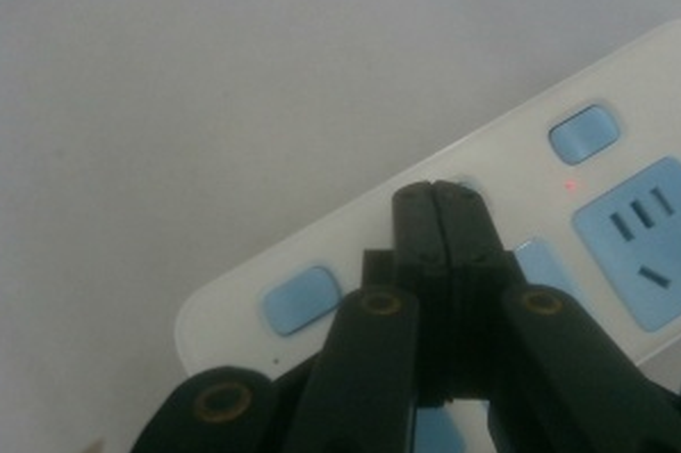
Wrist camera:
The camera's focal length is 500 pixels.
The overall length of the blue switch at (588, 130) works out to 18 mm.
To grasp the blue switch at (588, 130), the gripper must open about 11 mm.
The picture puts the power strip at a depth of 126 mm.
